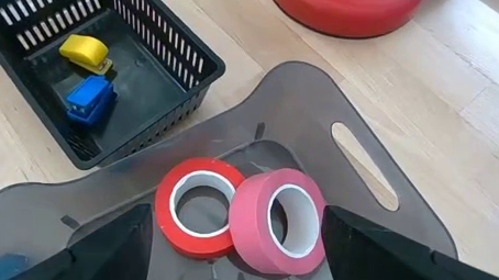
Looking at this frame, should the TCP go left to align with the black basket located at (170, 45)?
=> yes
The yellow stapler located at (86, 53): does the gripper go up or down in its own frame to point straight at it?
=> up
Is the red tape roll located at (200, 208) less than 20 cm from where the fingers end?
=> yes
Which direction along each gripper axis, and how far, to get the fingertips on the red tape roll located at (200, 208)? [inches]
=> left: 0.6 in; down: 2.5 in; forward: 4.9 in
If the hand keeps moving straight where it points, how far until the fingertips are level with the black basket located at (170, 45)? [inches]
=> 7.1 in
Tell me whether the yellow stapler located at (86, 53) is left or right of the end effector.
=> left
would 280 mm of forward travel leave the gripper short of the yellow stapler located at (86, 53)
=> no
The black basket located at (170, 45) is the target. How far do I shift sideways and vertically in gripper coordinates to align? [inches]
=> left: 1.5 in; up: 1.7 in
